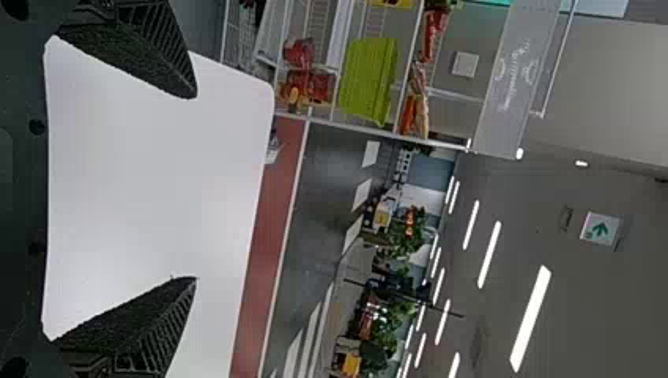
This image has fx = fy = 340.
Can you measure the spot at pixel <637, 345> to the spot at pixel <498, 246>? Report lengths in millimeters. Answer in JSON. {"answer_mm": 3660}
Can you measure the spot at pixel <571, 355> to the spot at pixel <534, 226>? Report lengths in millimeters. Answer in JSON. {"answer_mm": 1895}
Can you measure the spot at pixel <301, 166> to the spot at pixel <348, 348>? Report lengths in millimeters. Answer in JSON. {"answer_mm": 6692}
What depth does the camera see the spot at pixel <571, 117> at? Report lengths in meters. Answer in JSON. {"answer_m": 1.829}
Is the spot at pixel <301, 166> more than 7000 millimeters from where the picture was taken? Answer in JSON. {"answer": false}
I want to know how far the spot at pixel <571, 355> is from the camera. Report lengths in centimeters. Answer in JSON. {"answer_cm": 297.9}
